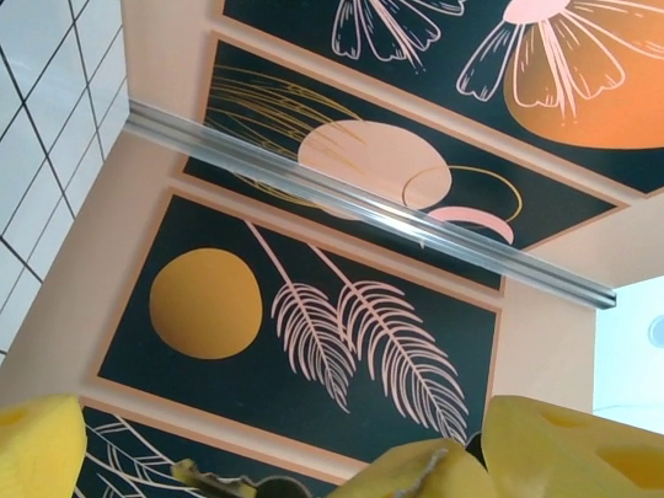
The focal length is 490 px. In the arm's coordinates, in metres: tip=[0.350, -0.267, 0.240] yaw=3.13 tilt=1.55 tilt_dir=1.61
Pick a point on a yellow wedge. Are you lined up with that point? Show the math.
Yellow wedge: pixel (415, 482)
Going straight down, the gripper lands: left of the image
Error right in the image ~ -0.010 m, ignoring height (the point only appears right of the landing spot because of the viewpoint)
Error up in the image ~ -0.003 m
Image right, in the arm's axes = (cos(yaw), sin(yaw)) = (cos(3.13), sin(3.13)) = (-1.000, 0.012)
Image up, in the arm's axes = (-sin(yaw), cos(yaw)) = (-0.012, -1.000)
Move = error right * image right + error up * image up = -0.010 * (-1.000, 0.012) + (-0.003) * (-0.012, -1.000) = (0.010, 0.003) m
Target = tip + move = (0.350, -0.267) + (0.010, 0.003) = (0.360, -0.264) m
Length of the move = sqrt(0.010**2 + 0.003**2) = 0.010 m
Lined up (within 0.02 m)? 0.010 < 0.02, so yes
